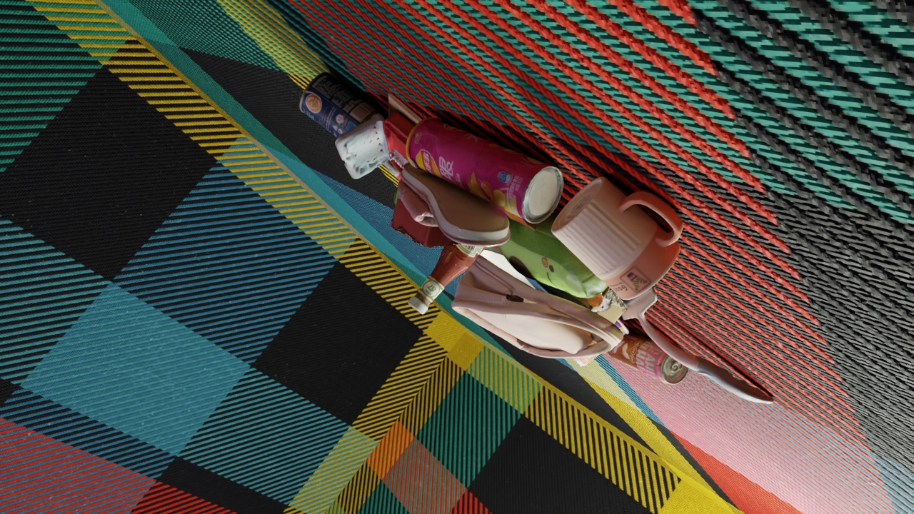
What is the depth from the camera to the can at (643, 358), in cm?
109.2
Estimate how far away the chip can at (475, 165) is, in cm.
80.1
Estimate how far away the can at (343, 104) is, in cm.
103.5
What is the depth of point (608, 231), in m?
0.628
